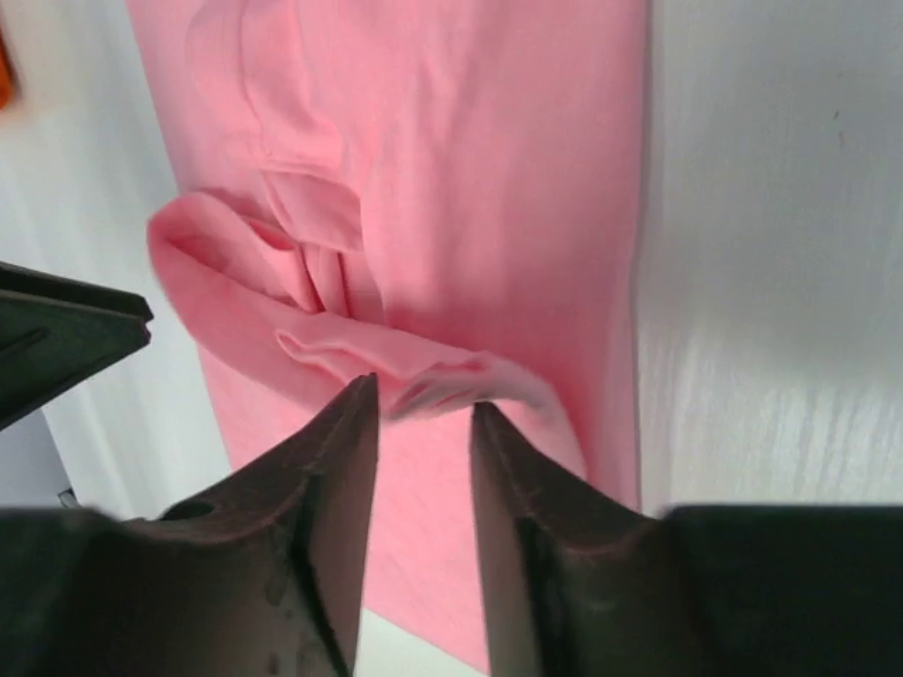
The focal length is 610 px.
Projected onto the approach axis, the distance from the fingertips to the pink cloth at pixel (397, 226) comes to 7.0 cm.
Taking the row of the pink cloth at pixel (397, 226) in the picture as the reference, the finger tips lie below it.
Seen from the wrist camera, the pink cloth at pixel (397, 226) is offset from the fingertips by 0.7 cm left.
